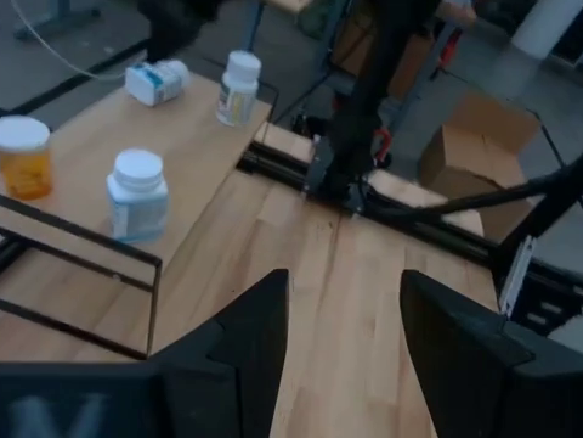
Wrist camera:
Scanning the image right to left, which of the white bottle at 137,190 or the orange medicine bottle at 16,133 would the arm reach last?

the orange medicine bottle

Copying the photo's arrangement of the white bottle at 137,190 and the orange medicine bottle at 16,133 onto a shelf, which side would the white bottle at 137,190 occupy, left or right?

right

